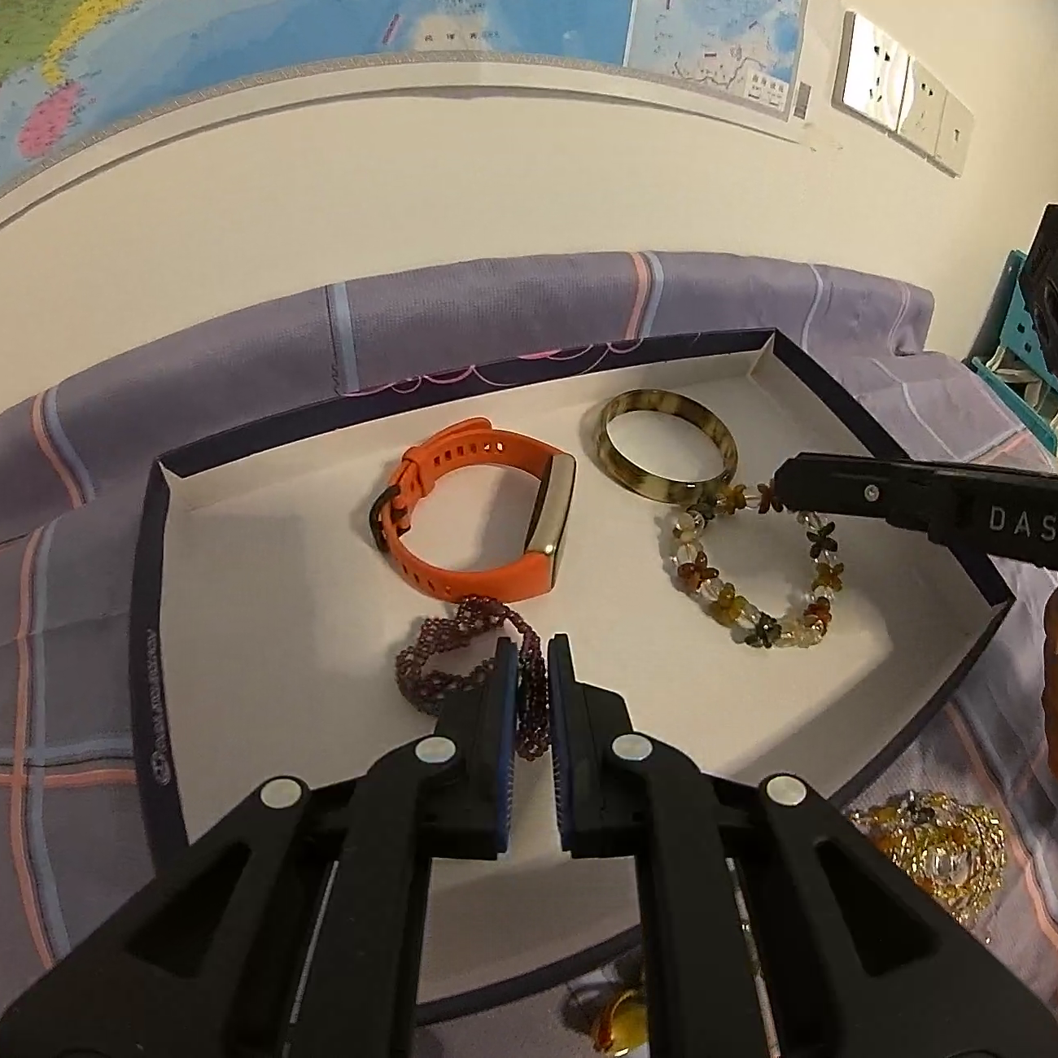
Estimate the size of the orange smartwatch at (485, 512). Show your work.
Actual size ~ 5.9 cm
Edges: (381, 494), (565, 526)
Apparent size = sqrt((565 - 381)**2 + (526 - 494)**2) = 187 px
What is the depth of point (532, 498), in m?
0.179
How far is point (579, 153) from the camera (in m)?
0.205
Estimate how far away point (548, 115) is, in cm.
18.4
